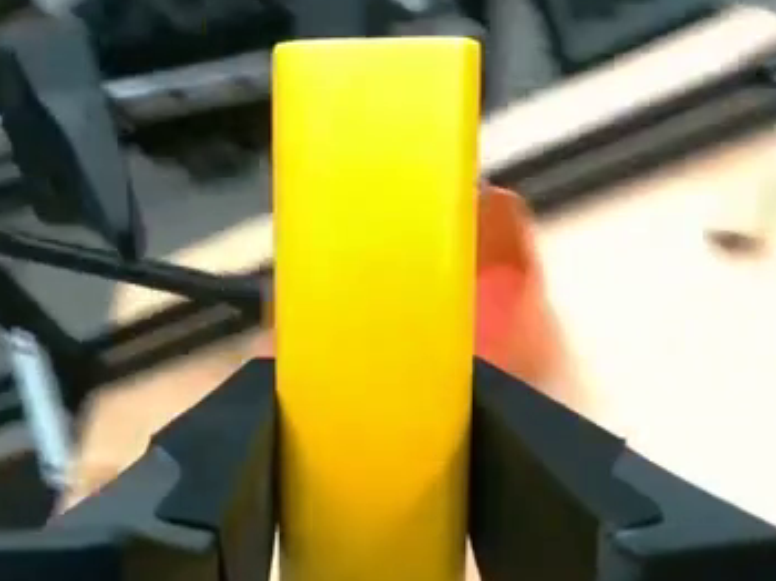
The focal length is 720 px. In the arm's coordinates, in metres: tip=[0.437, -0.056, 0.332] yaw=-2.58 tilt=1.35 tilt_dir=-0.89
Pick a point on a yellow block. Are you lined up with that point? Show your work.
Yellow block: pixel (375, 94)
Going straight down, the gripper lands: below the picture
Error right in the picture: about 0.021 m
Error up in the picture: about 0.001 m
Picture right, in the arm's axes = (cos(yaw), sin(yaw)) = (cos(-2.58), sin(-2.58)) = (-0.846, -0.533)
Picture up, in the arm's axes = (-sin(yaw), cos(yaw)) = (0.533, -0.846)
Move = error right * picture right + error up * picture up = 0.021 * (-0.846, -0.533) + 0.001 * (0.533, -0.846) = (-0.017, -0.012) m
Target = tip + move = (0.437, -0.056) + (-0.017, -0.012) = (0.420, -0.068) m
Length of the move = sqrt((-0.017)^2 + (-0.012)^2) = 0.021 m
Lined up (within 0.02 m)? 0.021 >= 0.02, so no
